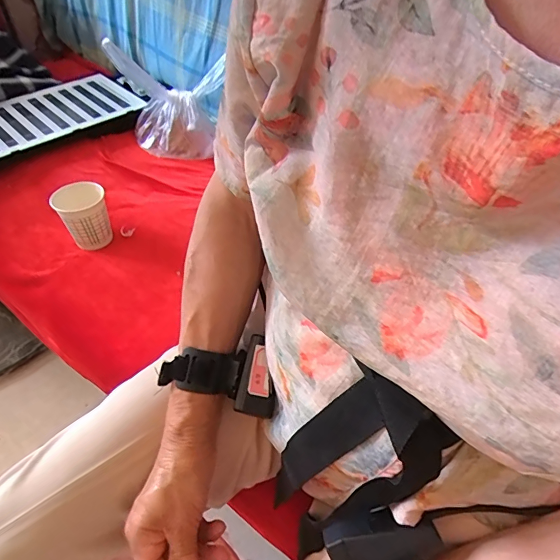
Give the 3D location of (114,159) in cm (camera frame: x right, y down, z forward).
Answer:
(-30.1, -22.0, 74.9)

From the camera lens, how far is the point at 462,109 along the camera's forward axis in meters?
0.163

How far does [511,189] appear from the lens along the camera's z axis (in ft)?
0.504

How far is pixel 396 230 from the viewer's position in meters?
0.205

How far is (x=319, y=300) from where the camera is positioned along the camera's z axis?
22.4 cm

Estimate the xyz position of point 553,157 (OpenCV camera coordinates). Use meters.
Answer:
(0.092, -0.041, 0.138)

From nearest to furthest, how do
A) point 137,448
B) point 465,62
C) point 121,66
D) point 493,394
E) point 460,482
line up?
point 465,62, point 493,394, point 460,482, point 137,448, point 121,66

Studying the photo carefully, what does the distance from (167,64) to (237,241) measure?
27.32 inches

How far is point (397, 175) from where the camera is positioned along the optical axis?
194 millimetres

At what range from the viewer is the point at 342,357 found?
27.7cm

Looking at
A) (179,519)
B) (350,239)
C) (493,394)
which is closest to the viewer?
(493,394)

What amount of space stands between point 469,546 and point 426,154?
0.256 m

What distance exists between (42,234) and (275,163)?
0.555 metres

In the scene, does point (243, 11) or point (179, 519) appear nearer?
point (243, 11)

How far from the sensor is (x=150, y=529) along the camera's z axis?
318 mm

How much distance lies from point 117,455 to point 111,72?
36.77 inches

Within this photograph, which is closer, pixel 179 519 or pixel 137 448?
pixel 179 519

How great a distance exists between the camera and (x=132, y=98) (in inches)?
40.09

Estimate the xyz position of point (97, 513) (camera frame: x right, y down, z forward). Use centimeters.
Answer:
(-15.2, 19.5, 34.3)

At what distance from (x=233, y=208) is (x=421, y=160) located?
0.638 ft

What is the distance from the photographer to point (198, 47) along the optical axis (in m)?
0.794
